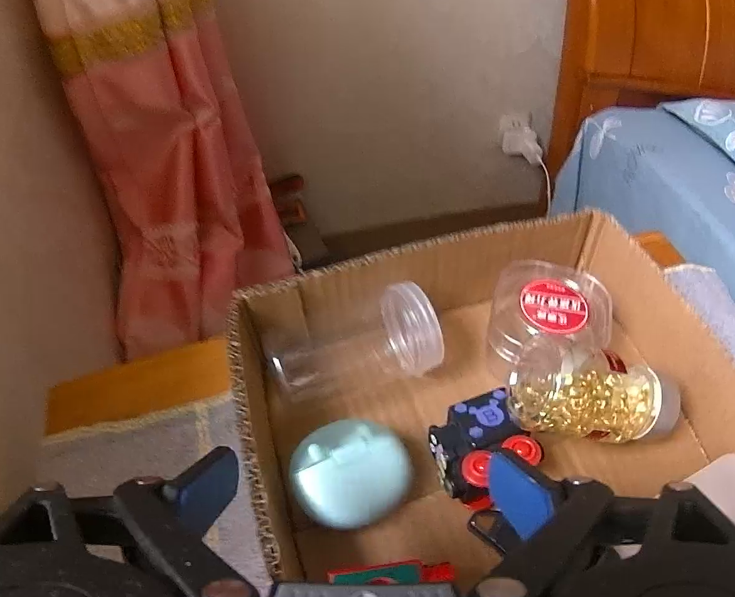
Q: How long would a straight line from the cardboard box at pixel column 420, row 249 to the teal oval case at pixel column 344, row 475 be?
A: Roughly 0.134 meters in a straight line.
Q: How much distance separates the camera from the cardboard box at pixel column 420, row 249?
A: Roughly 0.271 meters.
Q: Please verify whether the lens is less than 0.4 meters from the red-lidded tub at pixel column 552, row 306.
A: Yes.
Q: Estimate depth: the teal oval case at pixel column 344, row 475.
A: Maybe 0.210 meters.
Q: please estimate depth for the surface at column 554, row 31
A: Looks like 0.895 meters.
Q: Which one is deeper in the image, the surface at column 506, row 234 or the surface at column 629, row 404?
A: The farther one is the surface at column 506, row 234.
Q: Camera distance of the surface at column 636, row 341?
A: Somewhere near 0.280 meters.
